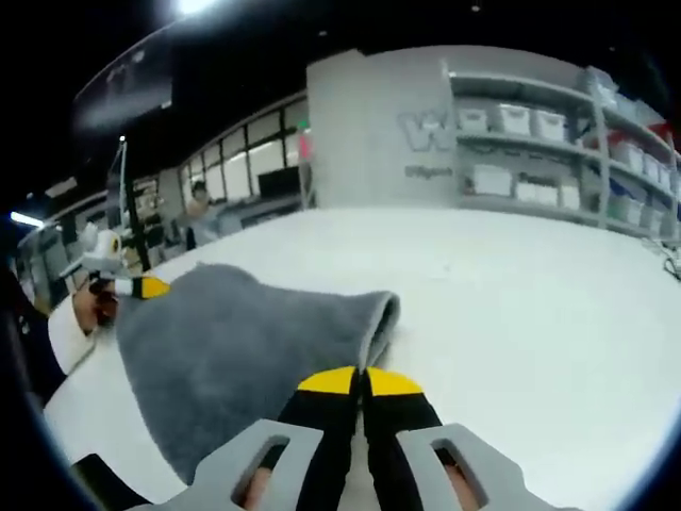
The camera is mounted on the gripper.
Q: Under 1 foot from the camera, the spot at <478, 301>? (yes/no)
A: yes
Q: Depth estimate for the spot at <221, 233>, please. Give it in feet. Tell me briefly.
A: The distance from the camera to the spot at <221, 233> is 6.8 feet.
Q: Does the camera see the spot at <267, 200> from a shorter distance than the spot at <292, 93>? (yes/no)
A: yes
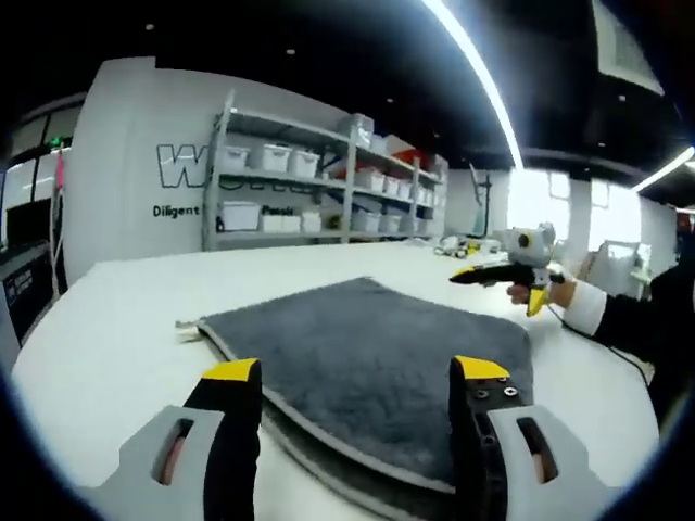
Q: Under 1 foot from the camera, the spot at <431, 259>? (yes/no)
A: no
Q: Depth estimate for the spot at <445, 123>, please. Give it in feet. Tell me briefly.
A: The distance from the camera to the spot at <445, 123> is 10.9 feet.
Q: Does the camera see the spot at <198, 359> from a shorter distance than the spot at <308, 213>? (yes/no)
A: yes
